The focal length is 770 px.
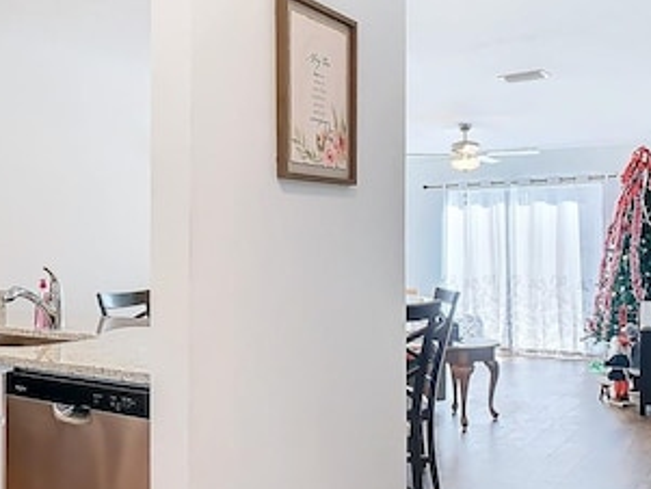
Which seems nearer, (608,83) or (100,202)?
(100,202)

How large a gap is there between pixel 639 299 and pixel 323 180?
4.86 meters

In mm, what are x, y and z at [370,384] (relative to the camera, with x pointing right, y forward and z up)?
(139, 2407, -442)

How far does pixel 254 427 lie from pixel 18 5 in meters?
2.41

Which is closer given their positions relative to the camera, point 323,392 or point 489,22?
point 323,392

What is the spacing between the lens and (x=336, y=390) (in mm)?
2208

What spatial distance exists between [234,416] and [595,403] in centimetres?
486

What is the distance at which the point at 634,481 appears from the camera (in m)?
3.96

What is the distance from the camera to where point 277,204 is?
197cm

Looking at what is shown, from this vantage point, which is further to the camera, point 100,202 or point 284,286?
point 100,202

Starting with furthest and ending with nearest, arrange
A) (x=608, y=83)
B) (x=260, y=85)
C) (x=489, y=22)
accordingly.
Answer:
(x=608, y=83)
(x=489, y=22)
(x=260, y=85)

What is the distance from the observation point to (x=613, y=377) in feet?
20.1

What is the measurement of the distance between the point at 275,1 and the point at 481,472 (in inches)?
115

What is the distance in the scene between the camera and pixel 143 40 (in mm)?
3899

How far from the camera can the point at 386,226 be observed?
8.21ft

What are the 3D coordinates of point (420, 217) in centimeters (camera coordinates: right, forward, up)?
(114, 939, 32)

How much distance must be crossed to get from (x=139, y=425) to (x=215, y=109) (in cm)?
77

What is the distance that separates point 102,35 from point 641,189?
14.3 ft

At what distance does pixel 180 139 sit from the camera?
1685 mm

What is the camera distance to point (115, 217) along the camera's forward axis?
14.3 feet

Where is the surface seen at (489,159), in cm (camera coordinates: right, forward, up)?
(166, 794, 86)

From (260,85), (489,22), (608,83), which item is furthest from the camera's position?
(608,83)

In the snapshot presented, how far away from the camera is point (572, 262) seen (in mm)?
8418
